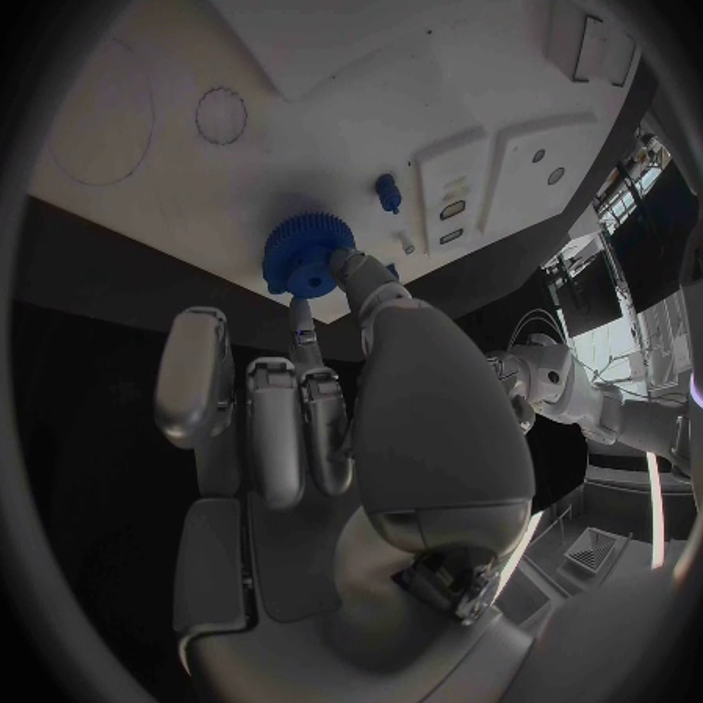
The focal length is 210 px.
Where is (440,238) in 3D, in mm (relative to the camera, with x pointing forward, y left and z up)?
(183, -88, 88)

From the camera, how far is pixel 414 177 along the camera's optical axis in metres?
0.121

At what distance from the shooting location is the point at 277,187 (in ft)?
0.339

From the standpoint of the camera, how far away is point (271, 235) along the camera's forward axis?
0.128 metres

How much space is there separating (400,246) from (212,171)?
0.550 ft

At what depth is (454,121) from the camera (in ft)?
0.280

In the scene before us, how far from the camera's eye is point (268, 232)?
13.1cm

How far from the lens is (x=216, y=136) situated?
0.065 metres

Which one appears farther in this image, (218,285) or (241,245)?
(218,285)

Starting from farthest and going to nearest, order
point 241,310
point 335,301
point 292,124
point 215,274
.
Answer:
point 335,301 > point 241,310 > point 215,274 > point 292,124

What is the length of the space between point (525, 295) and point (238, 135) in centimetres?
150.5

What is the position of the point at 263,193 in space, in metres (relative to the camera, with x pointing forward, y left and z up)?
(0.103, 0.052, 0.074)

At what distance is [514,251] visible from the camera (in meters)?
0.273

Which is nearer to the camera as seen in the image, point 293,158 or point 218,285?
point 293,158

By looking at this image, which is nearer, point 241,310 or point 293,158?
point 293,158

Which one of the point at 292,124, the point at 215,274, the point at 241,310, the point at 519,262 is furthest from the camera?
the point at 519,262

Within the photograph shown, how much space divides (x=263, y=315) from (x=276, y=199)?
144 millimetres

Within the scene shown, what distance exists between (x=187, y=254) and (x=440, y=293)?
369 mm

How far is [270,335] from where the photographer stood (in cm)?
29.0

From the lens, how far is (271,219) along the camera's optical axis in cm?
12.3

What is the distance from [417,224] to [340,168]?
0.298ft

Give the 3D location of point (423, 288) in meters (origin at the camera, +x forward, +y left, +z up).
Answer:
(0.312, -0.113, 0.078)
